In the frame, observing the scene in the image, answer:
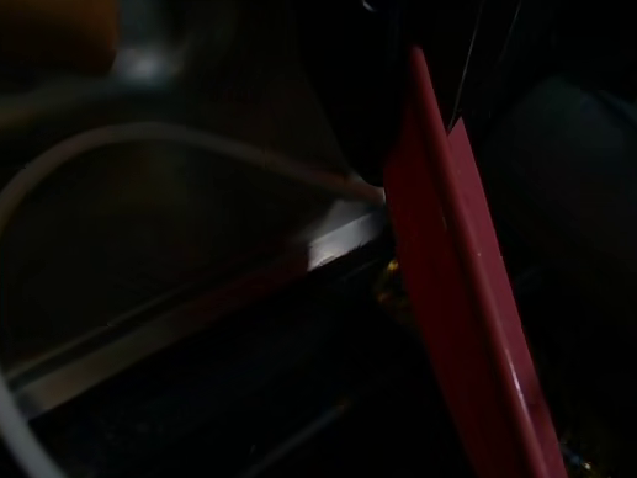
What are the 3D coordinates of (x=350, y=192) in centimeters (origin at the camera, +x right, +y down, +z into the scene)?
(2.4, -3.5, 36.3)

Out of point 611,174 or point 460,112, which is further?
point 611,174

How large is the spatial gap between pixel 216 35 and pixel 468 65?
1.239 feet

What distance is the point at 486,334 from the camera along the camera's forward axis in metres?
0.071

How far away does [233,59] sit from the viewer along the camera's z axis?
403 mm

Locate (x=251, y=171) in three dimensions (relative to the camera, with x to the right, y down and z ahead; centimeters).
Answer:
(-5.1, -5.2, 38.1)

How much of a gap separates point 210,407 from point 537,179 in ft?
0.995

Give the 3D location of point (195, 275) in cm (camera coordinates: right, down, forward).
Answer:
(-9.1, 2.7, 36.7)

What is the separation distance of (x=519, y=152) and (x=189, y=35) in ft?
0.899

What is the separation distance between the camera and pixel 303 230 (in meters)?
0.392

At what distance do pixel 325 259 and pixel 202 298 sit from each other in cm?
10.4

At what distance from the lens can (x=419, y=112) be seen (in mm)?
71

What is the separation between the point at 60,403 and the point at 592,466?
0.371 metres

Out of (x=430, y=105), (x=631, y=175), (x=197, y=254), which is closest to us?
(x=430, y=105)

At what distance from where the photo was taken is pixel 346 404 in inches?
16.55

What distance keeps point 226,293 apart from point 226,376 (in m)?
0.075

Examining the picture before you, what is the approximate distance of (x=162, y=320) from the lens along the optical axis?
352 millimetres

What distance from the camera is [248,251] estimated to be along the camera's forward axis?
15.08 inches

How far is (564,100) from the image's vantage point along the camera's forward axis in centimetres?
33.2

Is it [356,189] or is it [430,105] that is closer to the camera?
[430,105]

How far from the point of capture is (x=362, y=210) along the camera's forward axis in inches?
15.60

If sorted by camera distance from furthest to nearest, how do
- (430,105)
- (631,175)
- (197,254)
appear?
1. (197,254)
2. (631,175)
3. (430,105)

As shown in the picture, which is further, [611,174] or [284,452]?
[284,452]
